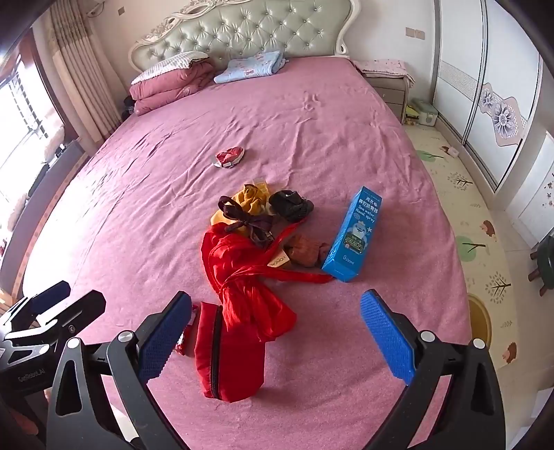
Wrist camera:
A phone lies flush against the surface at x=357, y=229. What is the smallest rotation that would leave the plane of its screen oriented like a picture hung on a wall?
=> roughly 71 deg
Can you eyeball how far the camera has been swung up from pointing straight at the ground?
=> roughly 38 deg
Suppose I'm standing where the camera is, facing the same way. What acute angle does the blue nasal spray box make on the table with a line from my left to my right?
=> roughly 59 deg
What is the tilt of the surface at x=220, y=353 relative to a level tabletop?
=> roughly 21 deg
